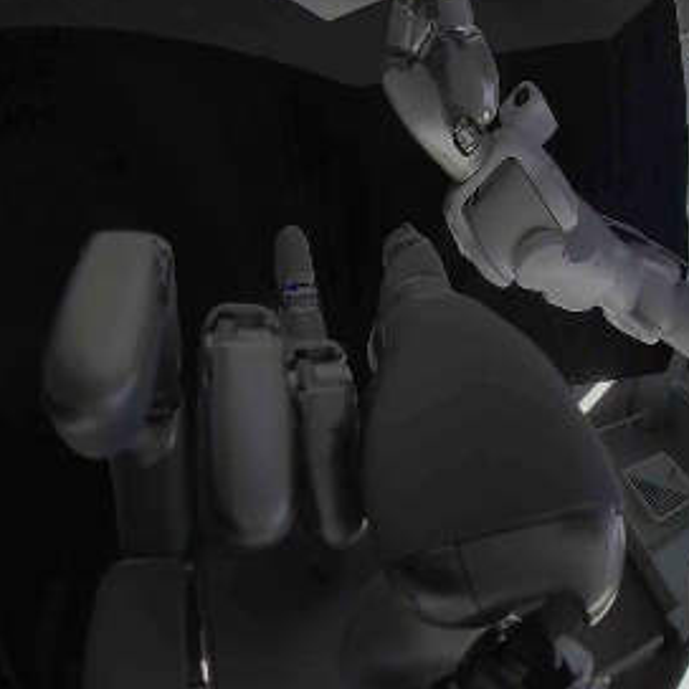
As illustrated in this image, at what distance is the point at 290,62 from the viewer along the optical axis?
47.4 centimetres

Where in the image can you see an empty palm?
[295, 649]

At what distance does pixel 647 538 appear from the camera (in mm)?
1730

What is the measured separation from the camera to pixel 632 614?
1500 mm

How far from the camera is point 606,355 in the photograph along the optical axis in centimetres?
116.7

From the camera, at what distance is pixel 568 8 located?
13.43 inches

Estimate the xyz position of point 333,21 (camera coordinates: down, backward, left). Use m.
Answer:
(-0.334, -0.360, 0.021)

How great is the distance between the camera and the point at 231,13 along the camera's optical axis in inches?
11.11

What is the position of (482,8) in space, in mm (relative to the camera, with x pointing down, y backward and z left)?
(-384, -362, -193)

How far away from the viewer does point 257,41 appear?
0.369 metres

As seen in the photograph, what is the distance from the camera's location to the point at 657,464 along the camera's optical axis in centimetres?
193.5
